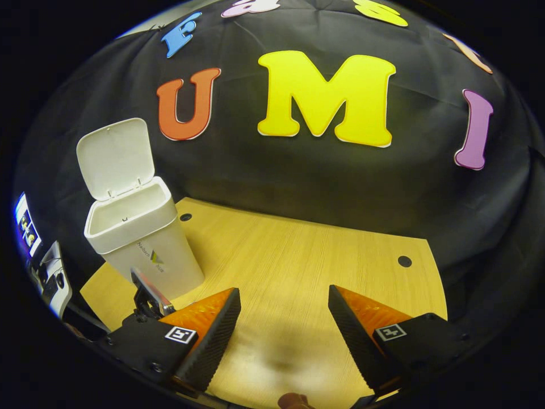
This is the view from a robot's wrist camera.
From the camera's point of view, which is nearer: the spot at (298, 267) or the spot at (160, 111)?
Answer: The spot at (298, 267)
How much more distant than the spot at (230, 323) is the spot at (296, 251)? A rough figure will do.
Answer: 41 centimeters
Depth ordering question: the spot at (263, 162) in front of the spot at (402, 178) relative to the camera? Answer yes or no.
Answer: No
